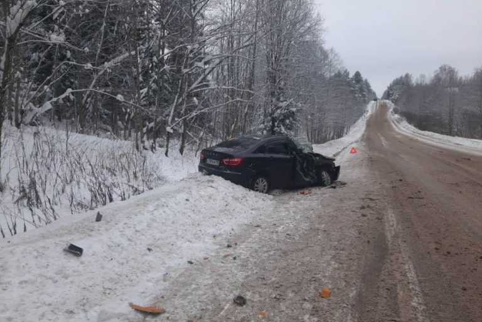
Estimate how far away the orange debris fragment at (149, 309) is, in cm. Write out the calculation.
Edges: (129, 306), (165, 311)
Physical size: about 36.3 cm
Size in pixels = sqrt((165 - 129)^2 + (311 - 306)^2) = 36 px
Focal length: about 300 px
Distance from the camera = focal length * physical size / size in pixels = 300 * 36.3 / 36 = 302.5 cm
